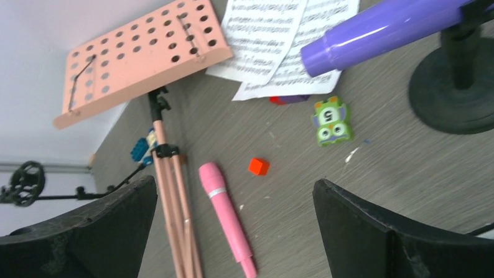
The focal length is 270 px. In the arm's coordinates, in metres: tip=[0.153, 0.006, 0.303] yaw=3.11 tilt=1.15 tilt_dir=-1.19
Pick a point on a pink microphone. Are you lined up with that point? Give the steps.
Pink microphone: pixel (211, 176)
Spot straight below the gripper: (378, 184)
Offset right in the image: about -0.296 m
Offset up in the image: about 0.016 m
Image right, in the arm's axes = (cos(yaw), sin(yaw)) = (cos(3.11), sin(3.11)) = (-1.000, 0.032)
Image up, in the arm's axes = (-sin(yaw), cos(yaw)) = (-0.032, -1.000)
Move = offset right * image right + offset up * image up = -0.296 * (-1.000, 0.032) + 0.016 * (-0.032, -1.000) = (0.295, -0.025) m
Target = tip + move = (0.153, 0.006) + (0.295, -0.025) = (0.448, -0.019) m
Distance to move = sqrt(0.295^2 + (-0.025)^2) = 0.296 m
Lined up (within 0.02 m)? 0.296 >= 0.02, so no
